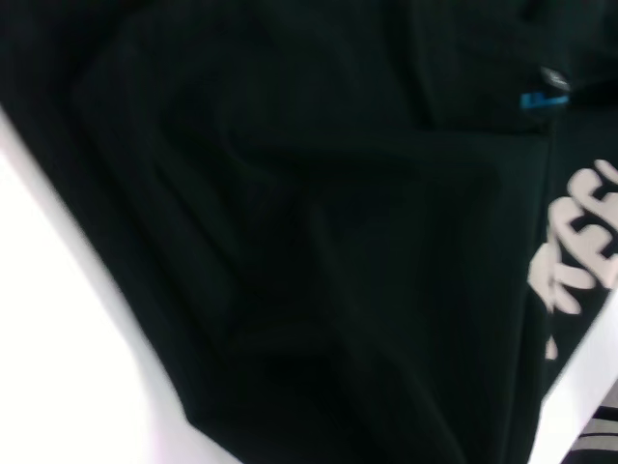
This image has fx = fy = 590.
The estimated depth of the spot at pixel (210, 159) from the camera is 215 millimetres.
